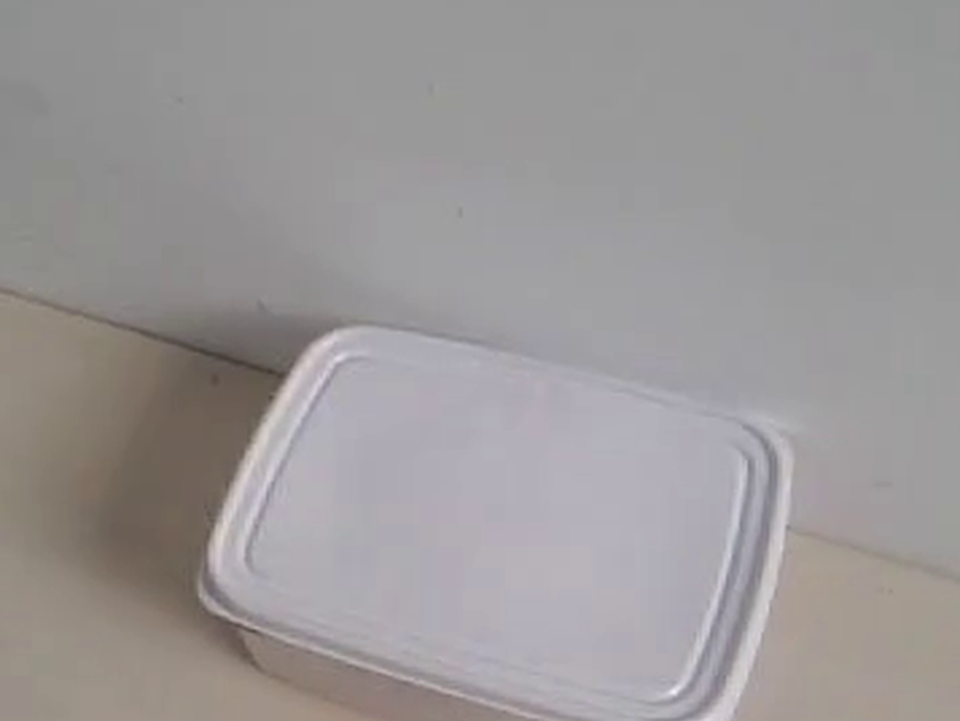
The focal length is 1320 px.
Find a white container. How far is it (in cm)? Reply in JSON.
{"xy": [504, 552], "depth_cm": 45.0}
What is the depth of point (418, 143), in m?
0.41
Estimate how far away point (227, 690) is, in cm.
50.6
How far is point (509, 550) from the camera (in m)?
0.45
